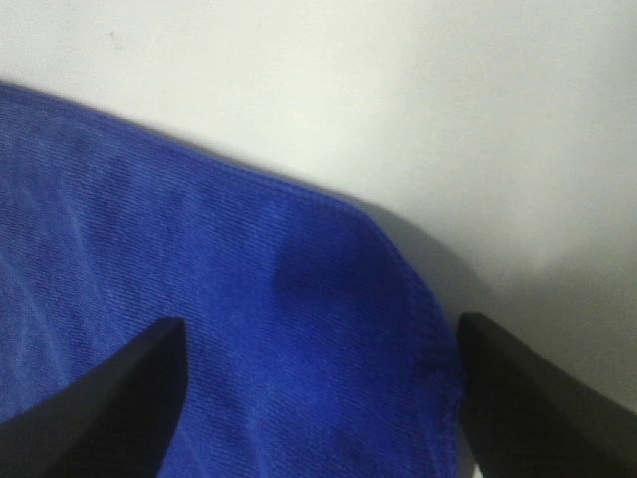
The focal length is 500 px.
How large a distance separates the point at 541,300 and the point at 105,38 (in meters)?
0.15

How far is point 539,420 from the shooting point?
0.266 feet

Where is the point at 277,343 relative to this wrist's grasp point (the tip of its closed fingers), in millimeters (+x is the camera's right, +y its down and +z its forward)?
(-13, 5, 29)

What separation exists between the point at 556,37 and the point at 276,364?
113 millimetres

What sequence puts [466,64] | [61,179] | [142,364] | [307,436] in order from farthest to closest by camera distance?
[61,179] > [307,436] > [466,64] > [142,364]

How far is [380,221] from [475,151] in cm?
3.0

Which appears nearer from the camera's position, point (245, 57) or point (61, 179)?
point (245, 57)

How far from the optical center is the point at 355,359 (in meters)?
0.14

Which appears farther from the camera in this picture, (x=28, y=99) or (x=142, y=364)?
(x=28, y=99)

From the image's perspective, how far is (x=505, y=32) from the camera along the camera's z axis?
4.36 inches

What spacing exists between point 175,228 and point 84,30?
7.4 cm

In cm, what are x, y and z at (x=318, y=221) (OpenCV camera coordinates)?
(0.0, 0.0, 13.5)

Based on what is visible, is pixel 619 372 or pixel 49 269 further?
pixel 49 269

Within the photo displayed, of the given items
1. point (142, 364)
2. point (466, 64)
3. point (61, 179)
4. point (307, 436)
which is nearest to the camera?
point (142, 364)

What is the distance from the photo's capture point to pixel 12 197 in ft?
0.66

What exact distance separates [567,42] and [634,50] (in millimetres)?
12

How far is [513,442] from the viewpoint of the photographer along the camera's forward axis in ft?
0.30

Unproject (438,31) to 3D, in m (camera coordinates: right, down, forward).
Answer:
(0.028, -0.044, 0.117)

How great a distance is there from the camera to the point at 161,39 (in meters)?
0.15

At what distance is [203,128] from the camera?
0.15 m

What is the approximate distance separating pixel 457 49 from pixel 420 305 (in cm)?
6.2

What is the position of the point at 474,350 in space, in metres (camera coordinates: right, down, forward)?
(0.033, 0.027, 0.107)

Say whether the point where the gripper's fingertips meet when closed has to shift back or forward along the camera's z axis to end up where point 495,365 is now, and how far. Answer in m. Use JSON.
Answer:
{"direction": "back", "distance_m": 0.023}

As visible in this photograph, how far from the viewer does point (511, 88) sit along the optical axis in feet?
0.37

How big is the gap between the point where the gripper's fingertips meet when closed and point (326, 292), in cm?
2.1

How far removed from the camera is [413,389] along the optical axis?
5.09 inches

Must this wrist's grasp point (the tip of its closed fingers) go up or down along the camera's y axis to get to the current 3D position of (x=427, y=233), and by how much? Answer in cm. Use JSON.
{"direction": "up", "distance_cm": 2.8}
